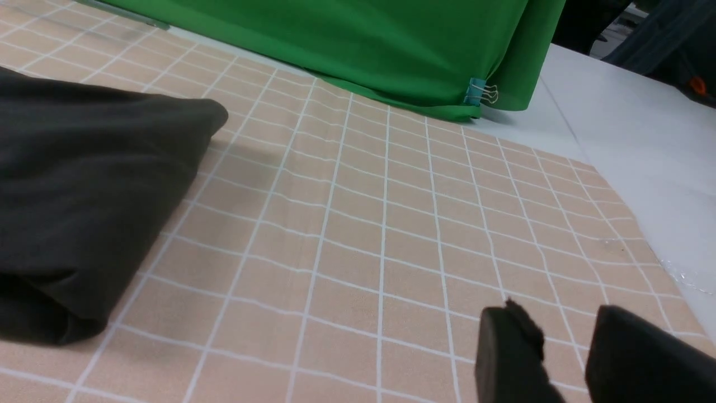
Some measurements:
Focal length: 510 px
the spot at pixel (x=185, y=280) camera distance ... 12.0 in.
camera-to-spot at pixel (x=644, y=46) distance ... 48.4 in.
far object the spot at pixel (x=517, y=291) vs the spot at pixel (x=194, y=43) ... The spot at pixel (x=194, y=43).
line length the spot at pixel (x=517, y=291) to the spot at pixel (x=410, y=250) ... 3.5 in.
camera depth of the spot at pixel (x=523, y=155) ... 23.6 in.
farther of the spot at pixel (x=410, y=250) and the spot at pixel (x=516, y=136) ... The spot at pixel (x=516, y=136).
